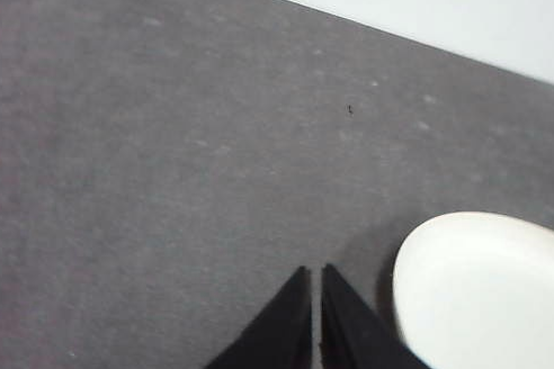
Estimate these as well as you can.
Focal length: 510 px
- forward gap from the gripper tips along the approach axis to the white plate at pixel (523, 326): 0.15 m
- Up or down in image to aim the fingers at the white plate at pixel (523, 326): Down
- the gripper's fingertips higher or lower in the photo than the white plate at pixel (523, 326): Higher
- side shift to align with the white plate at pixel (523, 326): Right 0.12 m
